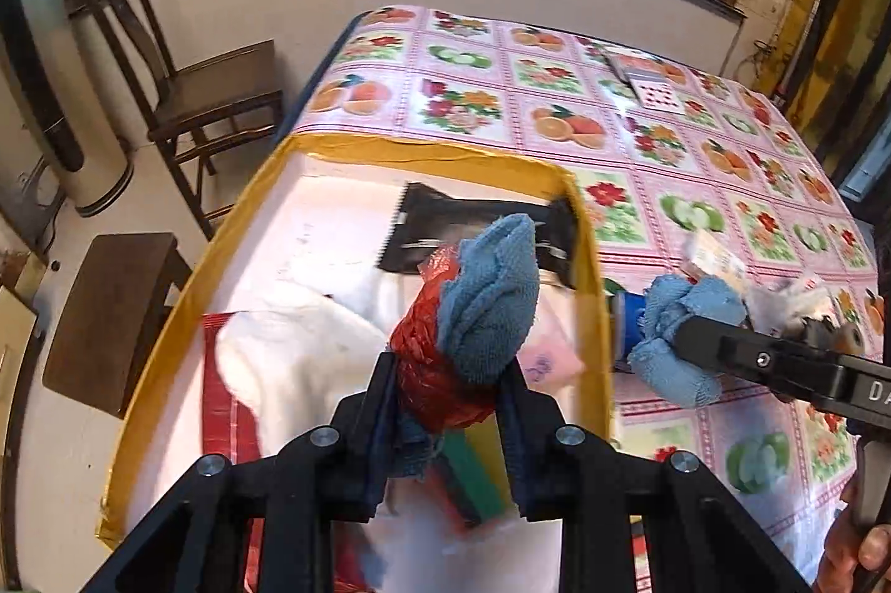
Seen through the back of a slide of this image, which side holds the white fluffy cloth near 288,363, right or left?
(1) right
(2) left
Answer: 1
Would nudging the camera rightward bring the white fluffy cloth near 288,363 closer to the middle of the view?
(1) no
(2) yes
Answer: 1
